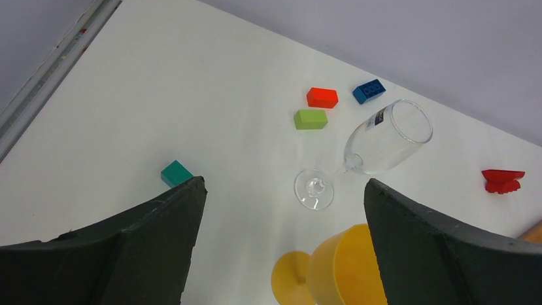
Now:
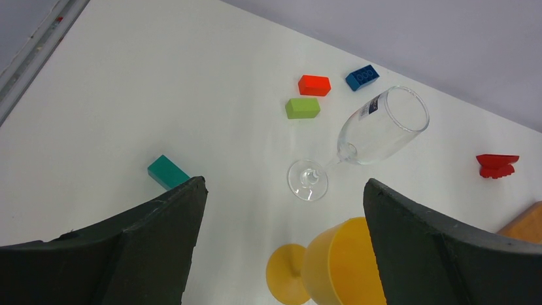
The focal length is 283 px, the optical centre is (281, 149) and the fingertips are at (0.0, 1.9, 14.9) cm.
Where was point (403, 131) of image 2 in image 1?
[407, 143]
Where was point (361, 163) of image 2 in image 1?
[367, 172]
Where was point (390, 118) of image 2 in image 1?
[395, 129]
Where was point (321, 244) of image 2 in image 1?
[326, 249]
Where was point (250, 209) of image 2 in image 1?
[257, 216]
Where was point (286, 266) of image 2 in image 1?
[291, 273]
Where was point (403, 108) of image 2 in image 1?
[407, 121]
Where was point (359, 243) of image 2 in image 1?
[364, 250]
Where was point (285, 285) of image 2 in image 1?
[290, 291]
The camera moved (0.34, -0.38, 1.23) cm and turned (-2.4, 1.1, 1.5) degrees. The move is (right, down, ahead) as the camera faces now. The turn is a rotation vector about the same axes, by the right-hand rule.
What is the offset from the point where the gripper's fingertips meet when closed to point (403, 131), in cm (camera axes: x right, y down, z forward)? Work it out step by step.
Match in image 1: (407, 143)
Lens distortion: small
Corrected for the turn = (407, 143) rotated by (2.4, -1.1, -1.5) degrees = (400, 128)
Disparity in x = 400 - 403 = -3 px, too small to triangulate
Estimated depth ≈ 24.2 cm
Right of the camera = (x - centre x) × depth / focal length = (403 - 281) × 24.2 / 283 = 10.4 cm
Down from the camera = (y - centre y) × depth / focal length = (131 - 149) × 24.2 / 283 = -1.5 cm
Offset = (right, down, depth) - fingertips = (10.4, -1.5, 24.2) - (0.0, 1.9, 14.9) = (10.4, -3.4, 9.3) cm
Between the fingers? no
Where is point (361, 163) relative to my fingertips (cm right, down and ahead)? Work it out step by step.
Match in image 1: (367, 172)
Lens distortion: small
Corrected for the turn = (367, 172) rotated by (2.4, -1.1, -1.5) degrees = (361, 158)
Disparity in y = 158 - 163 = -5 px, too small to triangulate
Estimated depth ≈ 30.3 cm
Right of the camera = (x - centre x) × depth / focal length = (361 - 281) × 30.3 / 283 = 8.6 cm
Down from the camera = (y - centre y) × depth / focal length = (163 - 149) × 30.3 / 283 = 1.5 cm
Offset = (right, down, depth) - fingertips = (8.6, 1.5, 30.3) - (0.0, 1.9, 14.9) = (8.6, -0.4, 15.4) cm
Between the fingers? no
